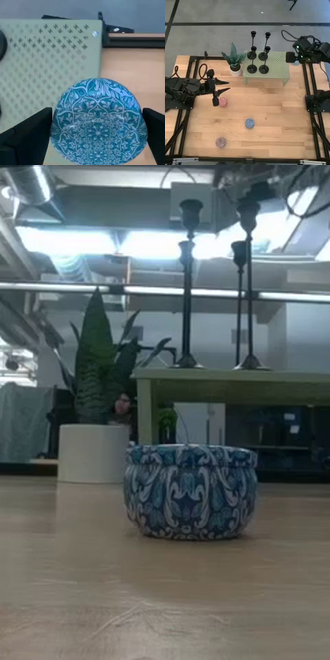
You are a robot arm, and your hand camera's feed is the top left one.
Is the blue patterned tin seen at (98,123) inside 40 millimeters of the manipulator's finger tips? yes
